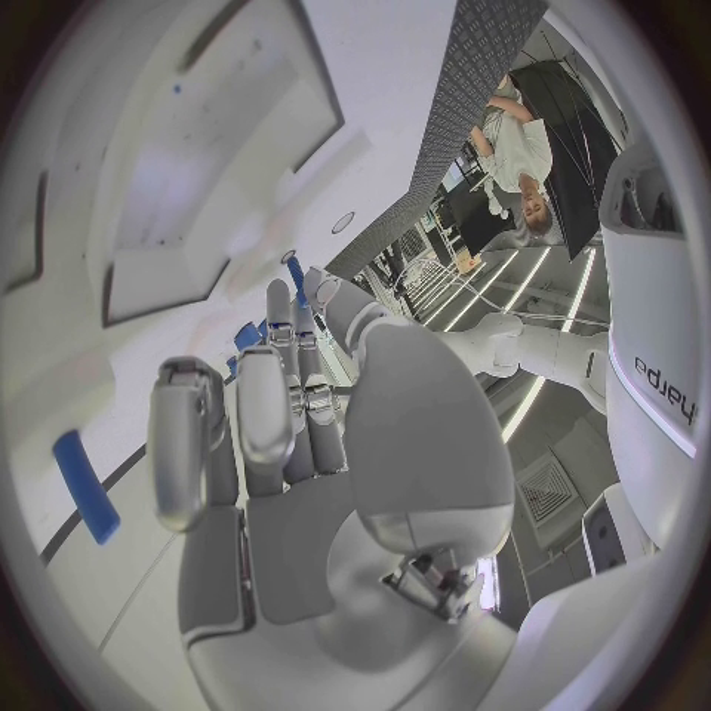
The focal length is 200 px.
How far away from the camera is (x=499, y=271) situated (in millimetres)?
3046

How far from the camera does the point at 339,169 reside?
3.38 inches

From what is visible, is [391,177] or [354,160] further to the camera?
[391,177]

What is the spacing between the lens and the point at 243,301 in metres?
0.132

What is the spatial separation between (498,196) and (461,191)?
48.0 cm

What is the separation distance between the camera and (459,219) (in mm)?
2185

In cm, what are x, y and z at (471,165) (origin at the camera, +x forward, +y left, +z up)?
(168.0, -146.2, 179.8)

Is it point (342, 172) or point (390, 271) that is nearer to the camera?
point (342, 172)

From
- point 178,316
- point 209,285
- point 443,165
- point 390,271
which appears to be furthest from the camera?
point 390,271

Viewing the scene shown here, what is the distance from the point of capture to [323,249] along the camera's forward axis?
17.3cm

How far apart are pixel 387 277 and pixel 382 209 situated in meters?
0.530

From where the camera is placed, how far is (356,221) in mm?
174

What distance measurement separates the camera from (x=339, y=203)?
0.391 feet

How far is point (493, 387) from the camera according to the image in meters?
3.090

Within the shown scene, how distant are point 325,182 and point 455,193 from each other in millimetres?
2814

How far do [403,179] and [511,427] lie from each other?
2.314m

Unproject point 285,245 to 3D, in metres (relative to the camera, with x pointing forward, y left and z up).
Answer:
(0.112, 0.039, 0.054)

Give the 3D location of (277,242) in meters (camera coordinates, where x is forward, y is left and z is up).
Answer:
(0.102, 0.039, 0.051)

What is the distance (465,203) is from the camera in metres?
2.067

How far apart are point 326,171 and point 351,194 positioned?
0.151 feet

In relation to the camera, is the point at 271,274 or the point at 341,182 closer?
the point at 341,182

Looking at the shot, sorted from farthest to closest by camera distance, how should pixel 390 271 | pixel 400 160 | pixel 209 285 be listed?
1. pixel 390 271
2. pixel 400 160
3. pixel 209 285

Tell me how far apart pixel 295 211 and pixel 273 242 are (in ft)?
0.064
